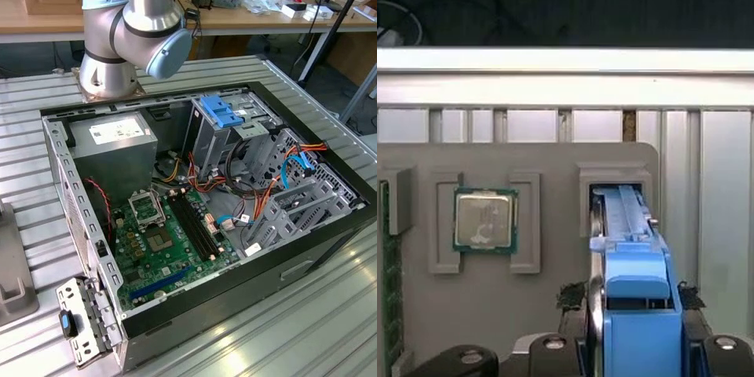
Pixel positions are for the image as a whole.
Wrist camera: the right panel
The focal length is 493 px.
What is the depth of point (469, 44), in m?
1.096
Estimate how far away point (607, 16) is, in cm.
109.2
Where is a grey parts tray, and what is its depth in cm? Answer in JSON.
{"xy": [551, 170], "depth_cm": 29.3}
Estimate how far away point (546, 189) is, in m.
0.292
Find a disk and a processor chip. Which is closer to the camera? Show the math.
Disk: at (624, 216), depth ≈ 19.0 cm
Processor chip: at (485, 221), depth ≈ 28.1 cm
Compare the depths: 19.0 < 28.1
Closer: disk
